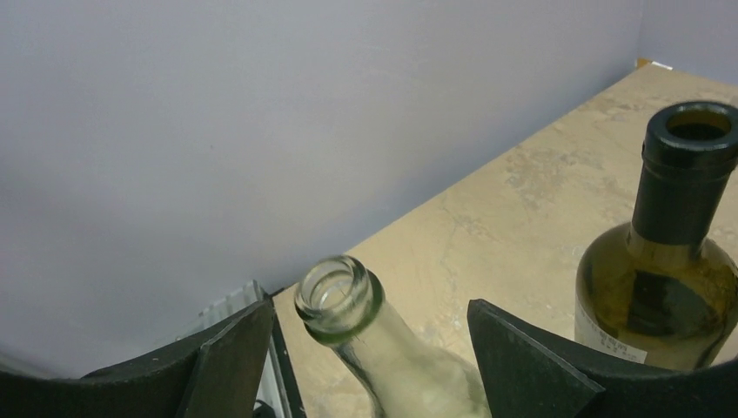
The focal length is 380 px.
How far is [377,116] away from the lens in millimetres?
512

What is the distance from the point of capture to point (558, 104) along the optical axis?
2.046 feet

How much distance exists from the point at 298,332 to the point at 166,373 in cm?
45.1

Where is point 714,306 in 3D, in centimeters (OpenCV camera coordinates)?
(15.9, 4.4, 17.5)

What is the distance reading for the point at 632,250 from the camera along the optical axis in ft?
0.61

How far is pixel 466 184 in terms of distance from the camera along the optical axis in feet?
1.87

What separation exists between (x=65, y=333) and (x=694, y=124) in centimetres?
68.3

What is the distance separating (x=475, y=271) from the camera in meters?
0.46

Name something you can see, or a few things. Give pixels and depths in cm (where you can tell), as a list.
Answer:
- green bottle (674, 279): 17.5 cm
- clear wine bottle (341, 300)

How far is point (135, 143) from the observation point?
41.4 cm

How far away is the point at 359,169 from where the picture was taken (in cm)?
54.6

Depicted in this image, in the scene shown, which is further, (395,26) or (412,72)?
(412,72)

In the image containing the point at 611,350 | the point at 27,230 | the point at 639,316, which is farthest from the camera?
the point at 27,230

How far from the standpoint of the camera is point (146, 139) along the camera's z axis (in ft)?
1.37

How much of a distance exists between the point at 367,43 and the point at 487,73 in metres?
0.19

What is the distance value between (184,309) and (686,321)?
1.923 ft

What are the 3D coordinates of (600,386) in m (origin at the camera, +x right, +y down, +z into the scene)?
(0.038, 0.029, 0.063)

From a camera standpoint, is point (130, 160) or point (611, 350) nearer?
point (611, 350)
